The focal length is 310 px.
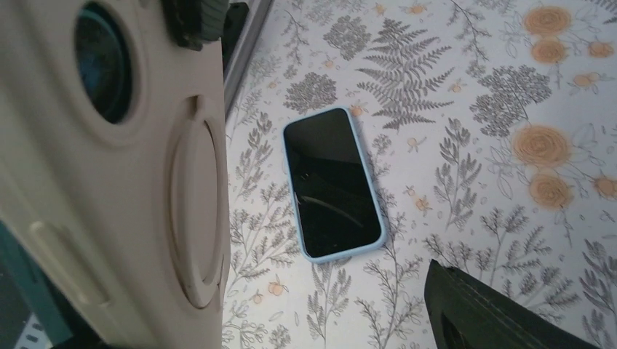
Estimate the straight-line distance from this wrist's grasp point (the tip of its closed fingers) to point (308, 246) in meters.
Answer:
0.179

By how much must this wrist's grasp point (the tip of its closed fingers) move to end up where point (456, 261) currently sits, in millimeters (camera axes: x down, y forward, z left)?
(32, 150, -114)

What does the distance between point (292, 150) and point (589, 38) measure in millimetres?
300

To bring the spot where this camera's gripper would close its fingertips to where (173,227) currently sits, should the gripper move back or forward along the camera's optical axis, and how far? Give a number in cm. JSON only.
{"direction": "back", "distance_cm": 2.7}

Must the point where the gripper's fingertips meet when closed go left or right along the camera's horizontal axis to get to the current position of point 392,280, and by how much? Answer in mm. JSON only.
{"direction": "right", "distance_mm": 65}

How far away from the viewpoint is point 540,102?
27.9 cm

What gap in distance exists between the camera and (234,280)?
11.45 inches

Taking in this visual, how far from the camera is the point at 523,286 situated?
22.7 centimetres

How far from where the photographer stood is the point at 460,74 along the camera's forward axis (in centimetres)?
31.3

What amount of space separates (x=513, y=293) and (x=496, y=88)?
0.611 feet

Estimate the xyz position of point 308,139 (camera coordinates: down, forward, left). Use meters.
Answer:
(-0.039, 0.320, 0.001)

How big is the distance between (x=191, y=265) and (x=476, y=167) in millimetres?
264

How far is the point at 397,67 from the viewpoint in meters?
0.338

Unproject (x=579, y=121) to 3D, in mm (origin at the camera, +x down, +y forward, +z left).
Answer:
(-48, 263, -229)

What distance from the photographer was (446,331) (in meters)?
0.089

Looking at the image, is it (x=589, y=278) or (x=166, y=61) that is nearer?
(x=166, y=61)

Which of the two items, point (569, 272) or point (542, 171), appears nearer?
point (569, 272)

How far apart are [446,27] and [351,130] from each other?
0.165 meters

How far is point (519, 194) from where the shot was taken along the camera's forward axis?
0.253 metres

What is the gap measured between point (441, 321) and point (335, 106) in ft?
0.856

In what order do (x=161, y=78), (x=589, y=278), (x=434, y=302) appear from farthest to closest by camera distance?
(x=589, y=278), (x=434, y=302), (x=161, y=78)

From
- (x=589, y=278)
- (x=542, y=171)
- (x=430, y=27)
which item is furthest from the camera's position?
(x=430, y=27)

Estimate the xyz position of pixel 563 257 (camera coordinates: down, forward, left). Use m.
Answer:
(0.058, 0.227, -0.186)

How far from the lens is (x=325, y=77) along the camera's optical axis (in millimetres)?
361

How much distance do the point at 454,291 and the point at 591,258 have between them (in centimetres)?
21.7

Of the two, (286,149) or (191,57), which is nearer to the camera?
(191,57)

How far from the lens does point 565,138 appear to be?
0.260m
